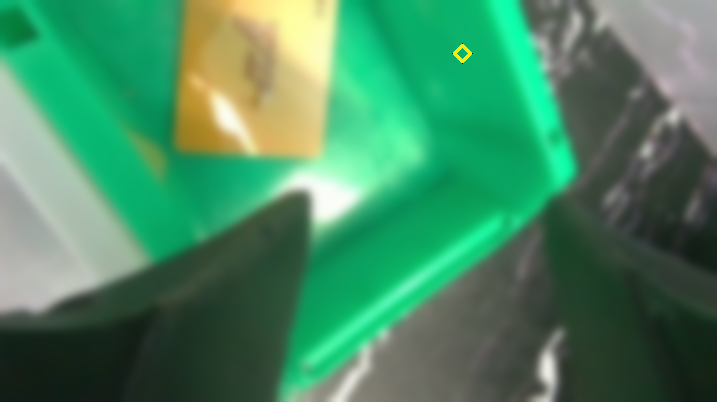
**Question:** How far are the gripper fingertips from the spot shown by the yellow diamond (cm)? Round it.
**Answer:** about 6 cm

